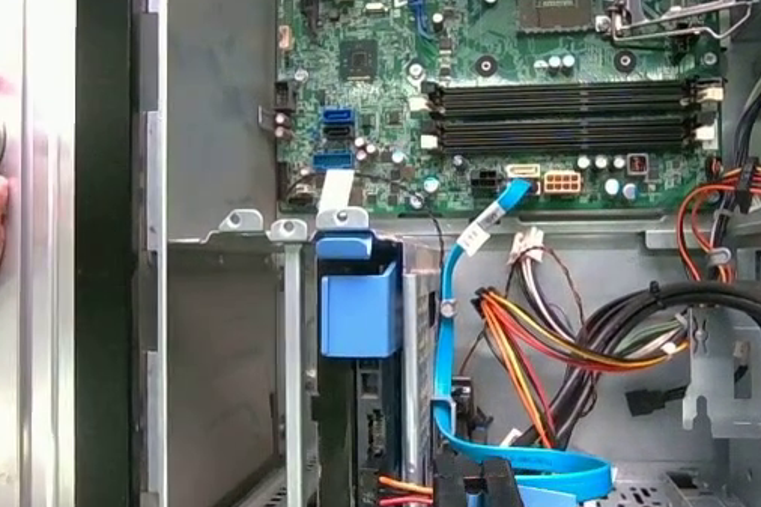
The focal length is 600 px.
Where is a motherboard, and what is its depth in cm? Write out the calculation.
Pixel: (485, 33)
Opposite edges: (278, 49), (721, 49)
Apparent size = 721 − 278 = 443 px
True size ≈ 24.2 cm
Distance from the camera = focal length × true size ÷ apparent size = 600 × 24.2 ÷ 443 = 32.8 cm
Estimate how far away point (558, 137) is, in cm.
31.7
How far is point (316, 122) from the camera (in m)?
0.34
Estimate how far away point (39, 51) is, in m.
0.38
